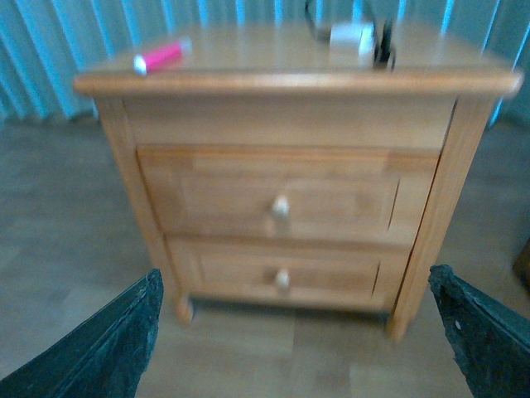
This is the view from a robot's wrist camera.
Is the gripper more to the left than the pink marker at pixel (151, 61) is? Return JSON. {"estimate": false}
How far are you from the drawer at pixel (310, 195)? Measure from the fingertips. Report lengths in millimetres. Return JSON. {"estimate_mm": 342}
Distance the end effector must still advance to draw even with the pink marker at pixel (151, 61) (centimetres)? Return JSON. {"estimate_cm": 33.7}
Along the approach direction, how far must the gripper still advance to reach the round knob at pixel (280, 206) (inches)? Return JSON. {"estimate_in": 12.0}
